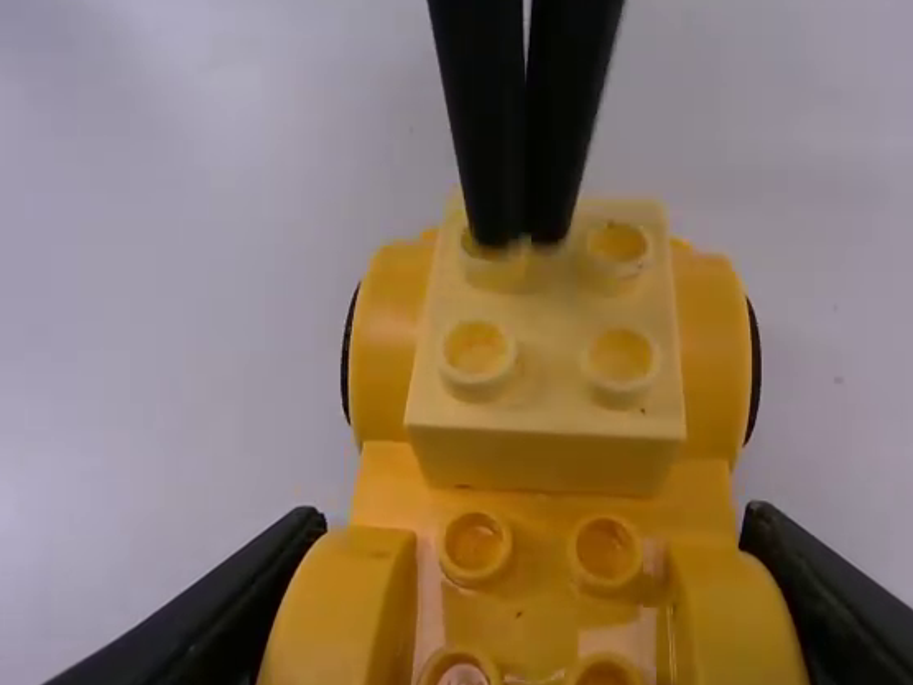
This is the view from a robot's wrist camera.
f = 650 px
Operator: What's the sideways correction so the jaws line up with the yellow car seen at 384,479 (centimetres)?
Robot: 2.0 cm left
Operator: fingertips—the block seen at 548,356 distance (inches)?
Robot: 1.3 in
